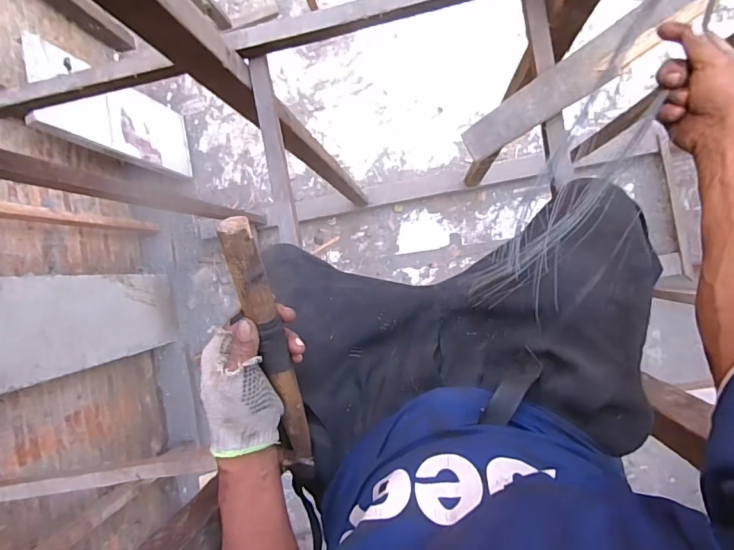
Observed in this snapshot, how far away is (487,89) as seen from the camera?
7.700 feet

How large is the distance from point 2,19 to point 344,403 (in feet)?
7.894

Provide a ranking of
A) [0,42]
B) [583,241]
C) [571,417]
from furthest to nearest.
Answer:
1. [0,42]
2. [583,241]
3. [571,417]

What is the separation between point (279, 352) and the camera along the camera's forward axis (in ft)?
1.445

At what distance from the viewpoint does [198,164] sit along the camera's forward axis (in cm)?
271.4

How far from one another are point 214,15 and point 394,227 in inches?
58.96

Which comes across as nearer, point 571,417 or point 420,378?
point 571,417

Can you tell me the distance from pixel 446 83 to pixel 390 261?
1.029m

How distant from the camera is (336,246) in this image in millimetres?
2595

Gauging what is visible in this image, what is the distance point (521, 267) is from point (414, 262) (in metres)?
2.026

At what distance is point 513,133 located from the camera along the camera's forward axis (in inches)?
28.02

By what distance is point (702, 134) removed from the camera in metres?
0.447

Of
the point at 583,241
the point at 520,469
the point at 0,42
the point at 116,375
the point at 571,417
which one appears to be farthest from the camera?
the point at 116,375

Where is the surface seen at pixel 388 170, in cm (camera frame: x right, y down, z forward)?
(12.5, -59.8, 253.4)

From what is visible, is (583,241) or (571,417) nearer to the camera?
(571,417)

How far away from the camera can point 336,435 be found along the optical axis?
1.689ft

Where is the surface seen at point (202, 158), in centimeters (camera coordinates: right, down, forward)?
(-100.8, -71.5, 270.9)

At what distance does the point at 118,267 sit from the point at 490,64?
2.377 metres

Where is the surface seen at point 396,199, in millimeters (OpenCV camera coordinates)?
(170, -430, 2539)

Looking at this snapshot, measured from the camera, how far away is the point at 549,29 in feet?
2.332

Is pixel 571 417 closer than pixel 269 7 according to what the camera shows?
Yes

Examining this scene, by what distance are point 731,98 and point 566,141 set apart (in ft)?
6.593

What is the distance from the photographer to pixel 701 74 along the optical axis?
43.9 cm
